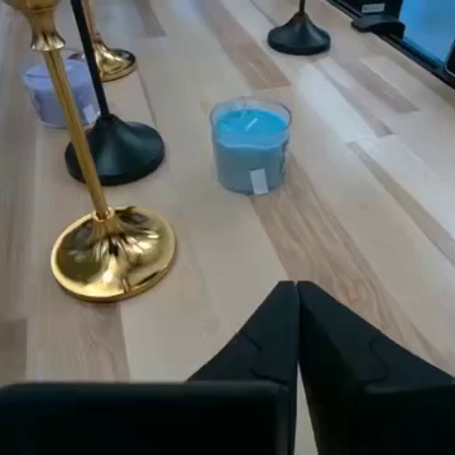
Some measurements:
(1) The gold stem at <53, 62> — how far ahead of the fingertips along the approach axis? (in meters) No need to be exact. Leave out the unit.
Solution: 0.07
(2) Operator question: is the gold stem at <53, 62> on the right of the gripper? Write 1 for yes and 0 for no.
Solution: 0
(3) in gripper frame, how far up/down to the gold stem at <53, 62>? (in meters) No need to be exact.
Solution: 0.06 up
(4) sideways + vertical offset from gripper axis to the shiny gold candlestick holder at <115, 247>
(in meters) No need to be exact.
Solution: 0.09 left and 0.03 down
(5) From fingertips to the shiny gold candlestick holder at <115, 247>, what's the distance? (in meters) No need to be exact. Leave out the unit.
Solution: 0.14
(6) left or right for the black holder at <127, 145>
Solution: left
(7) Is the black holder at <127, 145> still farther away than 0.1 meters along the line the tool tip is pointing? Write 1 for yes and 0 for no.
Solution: 1
